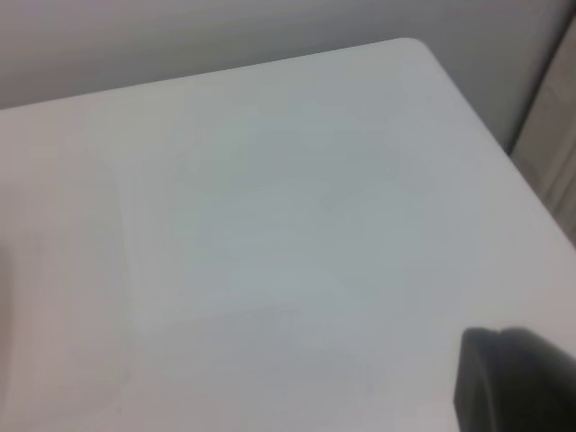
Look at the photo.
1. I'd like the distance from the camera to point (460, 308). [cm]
45.9 cm.
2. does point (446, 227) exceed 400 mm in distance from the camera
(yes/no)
Yes.
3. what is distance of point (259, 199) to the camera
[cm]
55.5 cm.
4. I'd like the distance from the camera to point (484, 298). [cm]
46.2 cm.
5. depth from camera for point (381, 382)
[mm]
421 mm.
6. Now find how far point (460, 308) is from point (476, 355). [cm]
36.4 cm.
